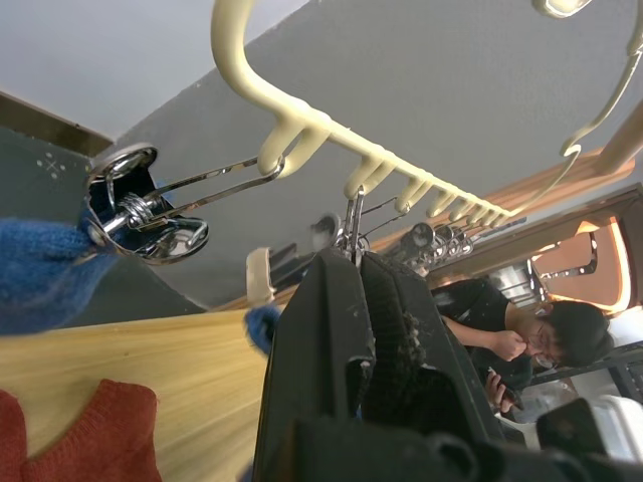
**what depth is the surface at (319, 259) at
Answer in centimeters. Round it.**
It's roughly 8 cm from the lens.

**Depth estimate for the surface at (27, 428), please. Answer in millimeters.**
Looks like 274 mm.

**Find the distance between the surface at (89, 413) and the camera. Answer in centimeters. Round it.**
Looks like 30 cm.

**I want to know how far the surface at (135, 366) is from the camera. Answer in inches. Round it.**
Close to 14 in.

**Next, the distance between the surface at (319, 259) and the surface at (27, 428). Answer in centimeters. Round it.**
~31 cm

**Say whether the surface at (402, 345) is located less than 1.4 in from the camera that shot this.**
No

